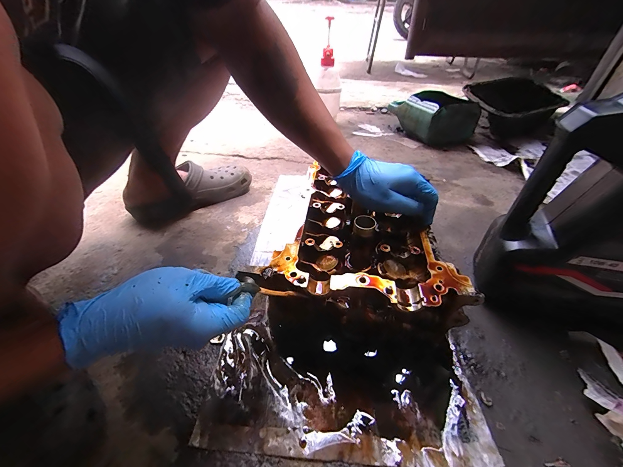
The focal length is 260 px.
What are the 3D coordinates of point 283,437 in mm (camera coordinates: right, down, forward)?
(-30, 219, 284)

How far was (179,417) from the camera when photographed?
0.987 ft

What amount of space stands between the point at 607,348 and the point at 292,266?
388mm

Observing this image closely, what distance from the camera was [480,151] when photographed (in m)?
0.812

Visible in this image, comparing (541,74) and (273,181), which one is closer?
(273,181)

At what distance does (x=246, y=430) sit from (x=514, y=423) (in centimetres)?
29.9

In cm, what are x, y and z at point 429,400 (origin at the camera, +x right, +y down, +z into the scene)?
(14.9, 21.1, 33.5)

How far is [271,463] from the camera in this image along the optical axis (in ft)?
0.885

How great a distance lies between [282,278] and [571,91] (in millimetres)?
1764

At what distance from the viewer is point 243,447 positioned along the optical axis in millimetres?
279

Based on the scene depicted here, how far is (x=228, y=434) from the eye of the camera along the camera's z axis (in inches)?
11.29

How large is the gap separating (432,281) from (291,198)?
0.400m

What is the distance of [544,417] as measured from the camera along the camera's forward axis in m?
0.300

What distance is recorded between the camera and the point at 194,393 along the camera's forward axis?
319mm

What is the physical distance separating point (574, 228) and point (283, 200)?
494 millimetres

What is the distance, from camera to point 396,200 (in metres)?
0.325

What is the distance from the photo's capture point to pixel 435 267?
1.032ft

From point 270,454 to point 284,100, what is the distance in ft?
1.313

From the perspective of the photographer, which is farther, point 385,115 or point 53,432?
point 385,115

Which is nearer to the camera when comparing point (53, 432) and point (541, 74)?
point (53, 432)

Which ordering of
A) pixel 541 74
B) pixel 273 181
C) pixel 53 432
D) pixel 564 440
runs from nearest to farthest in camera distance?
pixel 53 432 < pixel 564 440 < pixel 273 181 < pixel 541 74

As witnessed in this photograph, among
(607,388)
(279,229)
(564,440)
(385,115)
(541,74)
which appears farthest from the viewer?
(541,74)

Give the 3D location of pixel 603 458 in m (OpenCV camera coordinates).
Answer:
(0.297, 0.229, 0.269)
